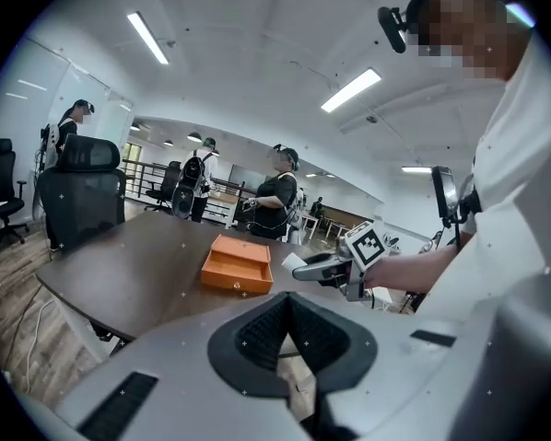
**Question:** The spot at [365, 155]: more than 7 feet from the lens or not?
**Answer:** yes

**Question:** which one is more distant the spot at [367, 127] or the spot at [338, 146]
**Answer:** the spot at [338, 146]

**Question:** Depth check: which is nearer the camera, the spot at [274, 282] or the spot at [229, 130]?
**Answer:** the spot at [274, 282]

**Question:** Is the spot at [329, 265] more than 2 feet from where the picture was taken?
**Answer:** no

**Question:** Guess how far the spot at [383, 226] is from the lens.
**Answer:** 13.3 feet

